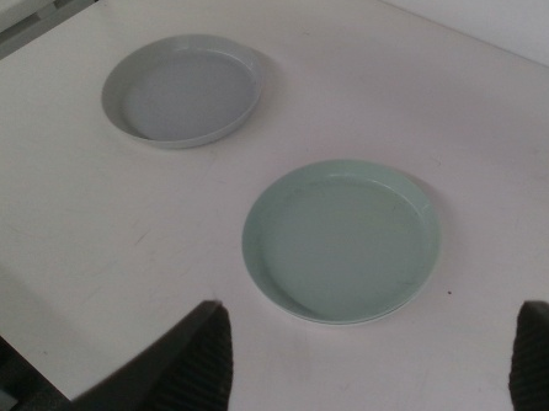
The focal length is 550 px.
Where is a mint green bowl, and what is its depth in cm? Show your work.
Position in the image: (342, 231)
Edges: (243, 242), (438, 242)
Size in pixels = 438 - 243 = 195 px
Physical size: about 18.2 cm
Distance = focal length * physical size / size in pixels = 550 * 18.2 / 195 = 51.3 cm
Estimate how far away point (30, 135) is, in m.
0.638
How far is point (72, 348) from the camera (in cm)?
47.6
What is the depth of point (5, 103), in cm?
67.3
